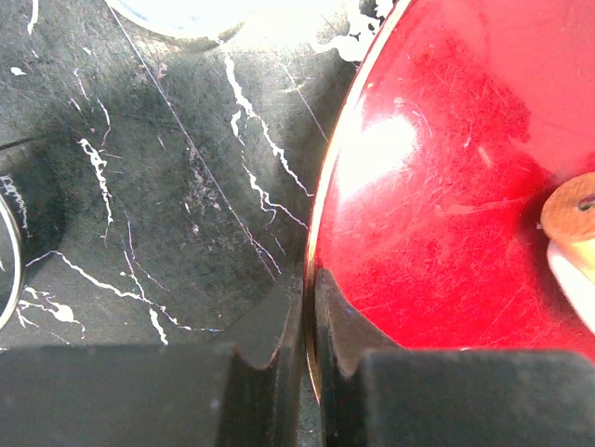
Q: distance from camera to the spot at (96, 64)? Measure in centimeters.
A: About 11.7 centimeters
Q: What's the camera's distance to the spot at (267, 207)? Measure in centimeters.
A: About 14.1 centimeters
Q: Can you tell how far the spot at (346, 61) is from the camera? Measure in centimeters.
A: About 13.0 centimeters
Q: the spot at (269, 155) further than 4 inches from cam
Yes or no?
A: Yes
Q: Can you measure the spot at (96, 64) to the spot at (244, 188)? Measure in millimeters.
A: About 56 millimeters
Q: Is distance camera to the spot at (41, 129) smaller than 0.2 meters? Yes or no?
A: Yes
